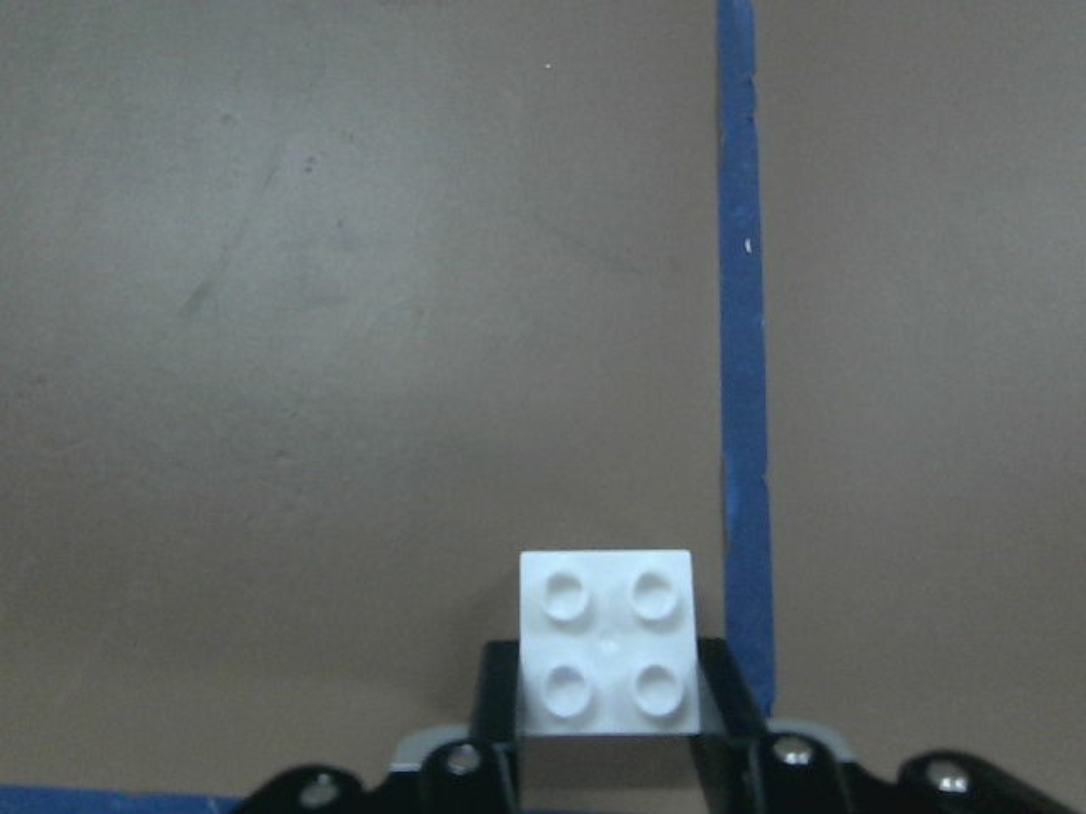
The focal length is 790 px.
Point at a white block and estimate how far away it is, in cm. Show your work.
Pixel: (608, 640)
Edges: (607, 552), (609, 734)
Apparent size = √((609 - 607)² + (734 - 552)²) = 182 px
Physical size ≈ 3.2 cm
Distance = focal length × physical size / apparent size = 790 × 3.2 / 182 = 13.9 cm
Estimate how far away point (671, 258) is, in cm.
18.3
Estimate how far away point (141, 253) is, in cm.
18.4
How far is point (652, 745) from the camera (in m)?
0.15
